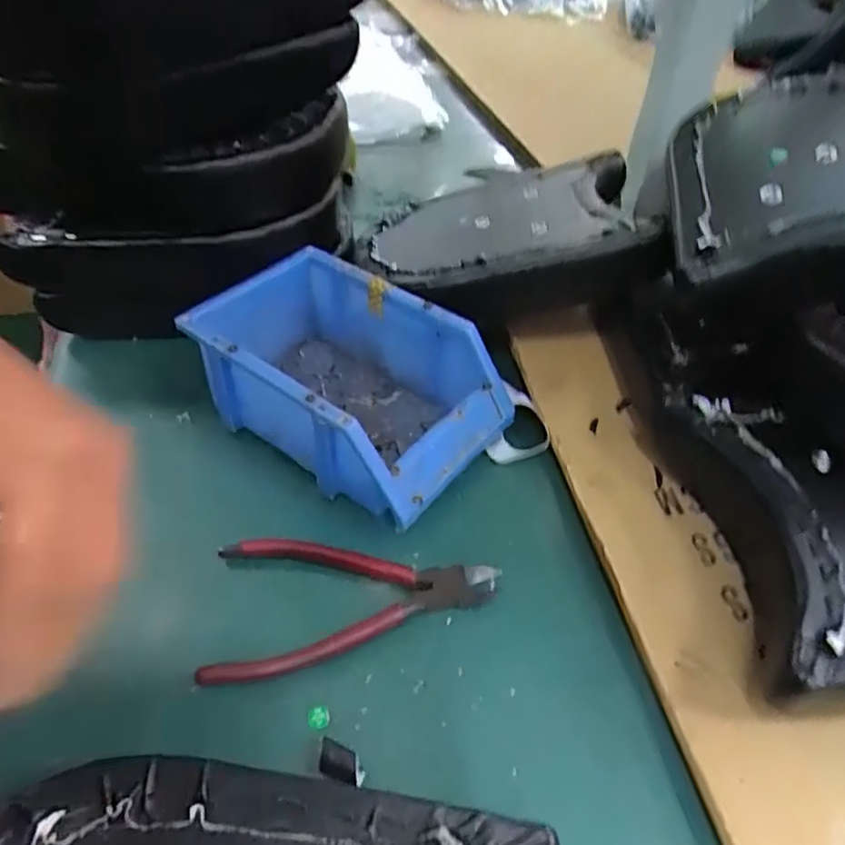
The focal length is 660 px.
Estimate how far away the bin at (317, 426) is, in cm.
41.6
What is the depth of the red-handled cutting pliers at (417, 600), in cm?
34.6
